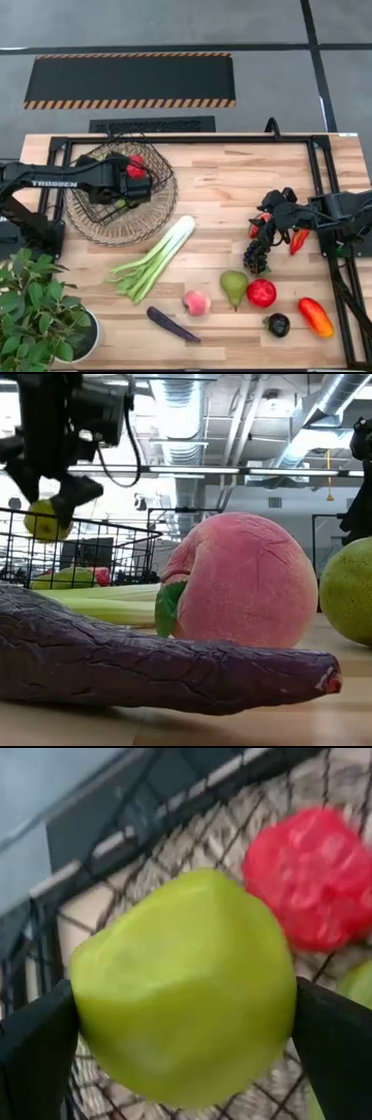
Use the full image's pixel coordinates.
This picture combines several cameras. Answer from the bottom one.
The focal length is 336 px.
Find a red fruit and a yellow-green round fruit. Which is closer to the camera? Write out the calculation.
Red fruit: pixel (316, 876), depth ≈ 18.0 cm
Yellow-green round fruit: pixel (182, 986), depth ≈ 8.7 cm
Comparison: 8.7 < 18.0
Closer: yellow-green round fruit
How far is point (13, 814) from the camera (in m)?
2.171
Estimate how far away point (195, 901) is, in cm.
9.5
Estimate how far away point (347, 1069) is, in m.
0.074
